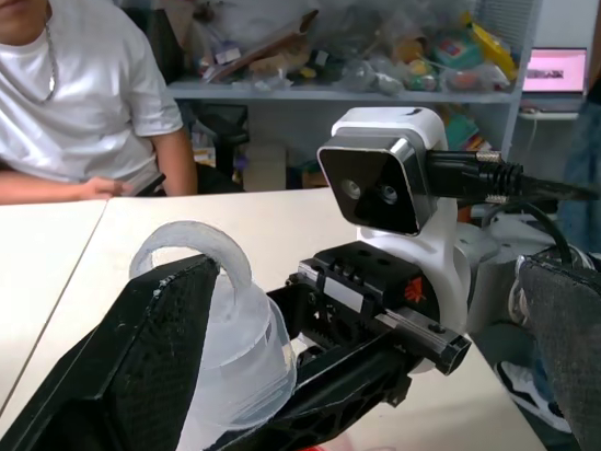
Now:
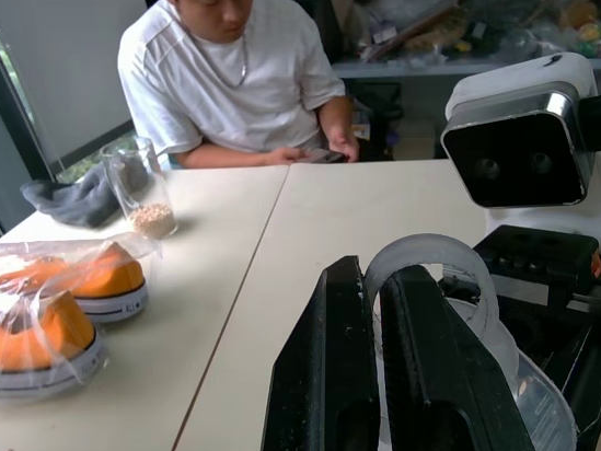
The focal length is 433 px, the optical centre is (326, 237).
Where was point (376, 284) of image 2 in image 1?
on the gripper
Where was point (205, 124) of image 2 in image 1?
[0, 146]
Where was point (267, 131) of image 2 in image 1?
[89, 157]
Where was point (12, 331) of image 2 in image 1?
out of view
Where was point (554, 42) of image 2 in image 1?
[389, 74]
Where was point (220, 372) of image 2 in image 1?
out of view
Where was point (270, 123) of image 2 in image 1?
[93, 147]
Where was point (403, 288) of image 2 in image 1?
on the gripper
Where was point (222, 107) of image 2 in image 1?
[24, 127]
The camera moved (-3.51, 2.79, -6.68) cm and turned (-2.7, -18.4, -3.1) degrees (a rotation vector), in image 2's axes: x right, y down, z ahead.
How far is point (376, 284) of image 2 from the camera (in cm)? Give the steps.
Same point in image 1: it moves with the camera, so can't triangulate
Estimated depth ≈ 8.7 cm
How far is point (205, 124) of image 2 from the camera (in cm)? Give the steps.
Same point in image 1: (0, 146)
Lens distortion: too large to triangulate
Estimated depth ≈ 97.7 cm
